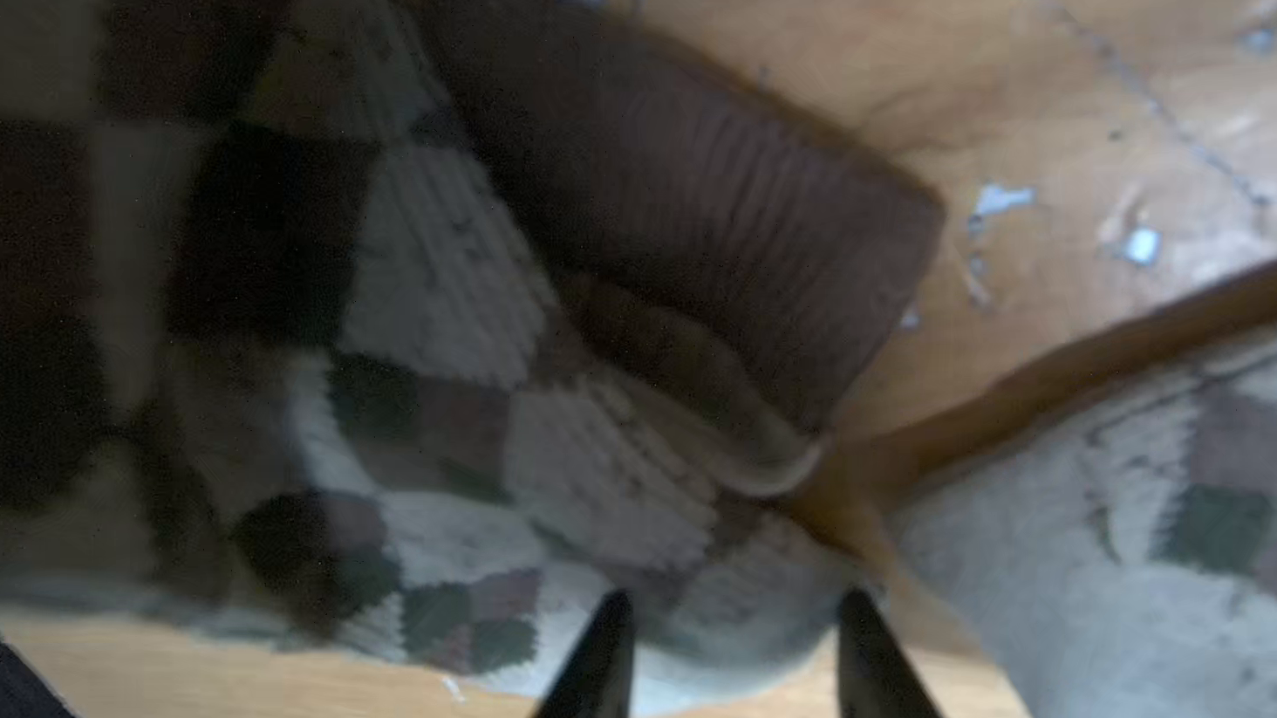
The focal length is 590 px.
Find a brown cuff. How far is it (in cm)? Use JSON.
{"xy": [680, 183], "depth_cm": 7.0}
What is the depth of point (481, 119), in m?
0.076
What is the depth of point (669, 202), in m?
0.072
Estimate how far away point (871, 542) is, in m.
0.085
